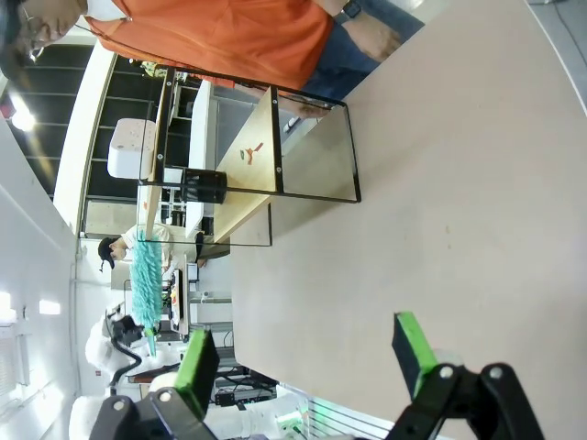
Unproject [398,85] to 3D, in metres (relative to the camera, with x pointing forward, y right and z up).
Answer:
(0.480, 0.169, 0.228)

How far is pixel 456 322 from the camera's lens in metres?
0.37

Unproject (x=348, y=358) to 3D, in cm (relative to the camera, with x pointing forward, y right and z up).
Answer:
(56.8, 10.0, -24.4)

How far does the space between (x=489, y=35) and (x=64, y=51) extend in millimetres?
7556

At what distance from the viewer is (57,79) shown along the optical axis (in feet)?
15.76

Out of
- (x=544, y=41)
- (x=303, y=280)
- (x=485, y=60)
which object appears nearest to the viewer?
(x=544, y=41)

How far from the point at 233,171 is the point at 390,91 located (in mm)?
366

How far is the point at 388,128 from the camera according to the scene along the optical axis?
19.81 inches

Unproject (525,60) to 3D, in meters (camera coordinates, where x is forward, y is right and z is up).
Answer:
(0.278, 0.267, 0.192)

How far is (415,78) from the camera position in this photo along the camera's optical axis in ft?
1.47

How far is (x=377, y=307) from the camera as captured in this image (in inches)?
20.03

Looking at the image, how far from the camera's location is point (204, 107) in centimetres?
212.4

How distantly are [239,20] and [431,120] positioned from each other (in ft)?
1.39

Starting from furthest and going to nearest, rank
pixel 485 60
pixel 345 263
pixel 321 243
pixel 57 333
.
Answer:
pixel 57 333 → pixel 321 243 → pixel 345 263 → pixel 485 60

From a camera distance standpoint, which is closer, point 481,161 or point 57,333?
point 481,161

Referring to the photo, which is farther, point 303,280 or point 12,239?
point 12,239

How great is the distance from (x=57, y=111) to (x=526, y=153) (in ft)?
22.39

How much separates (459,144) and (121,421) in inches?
17.05

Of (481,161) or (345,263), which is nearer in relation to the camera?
(481,161)

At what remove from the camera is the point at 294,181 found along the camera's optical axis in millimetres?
798

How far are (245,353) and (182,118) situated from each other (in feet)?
20.40

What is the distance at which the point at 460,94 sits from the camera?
0.37 meters

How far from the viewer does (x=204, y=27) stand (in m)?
0.57
